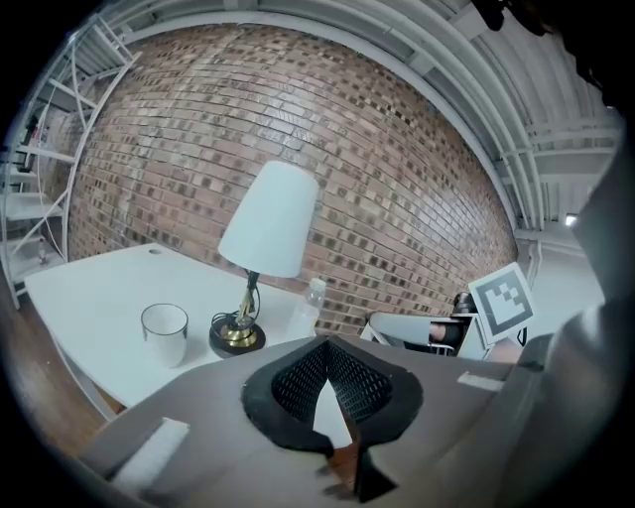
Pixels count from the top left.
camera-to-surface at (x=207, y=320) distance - 31.2 centimeters
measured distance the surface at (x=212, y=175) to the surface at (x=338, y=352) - 77.9 centimeters
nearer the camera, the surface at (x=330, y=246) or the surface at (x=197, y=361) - the surface at (x=197, y=361)
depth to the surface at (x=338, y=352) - 9.1 centimeters
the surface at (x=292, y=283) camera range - 69.8 centimeters
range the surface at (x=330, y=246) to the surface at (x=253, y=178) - 46.7 centimeters
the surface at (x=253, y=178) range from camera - 57.2 centimeters
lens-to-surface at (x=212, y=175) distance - 52.7 centimeters
